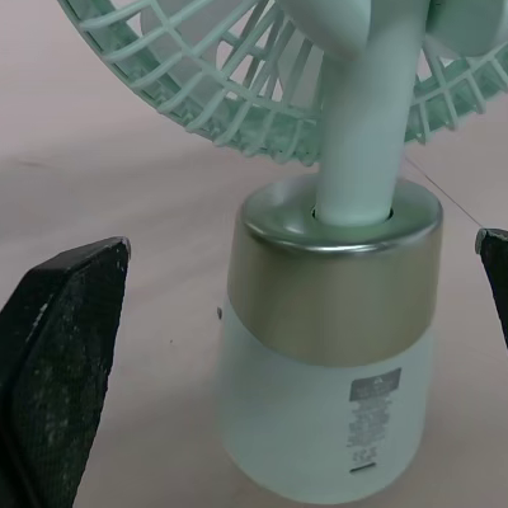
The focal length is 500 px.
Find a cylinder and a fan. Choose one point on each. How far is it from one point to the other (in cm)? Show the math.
Cylinder: pixel (327, 343), depth ≈ 12.7 cm
Fan: pixel (309, 31), depth ≈ 7.7 cm
Gap in the image plane ≈ 6.3 cm
Depth gap = 12.7 − 7.7 = 5.0 cm
Distance = √(gap in the image plane² + depth gap²) = √(6.3² + 5.0²) = 8.0 cm
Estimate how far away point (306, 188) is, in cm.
14.3
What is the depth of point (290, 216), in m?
0.129
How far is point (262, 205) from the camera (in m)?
0.136
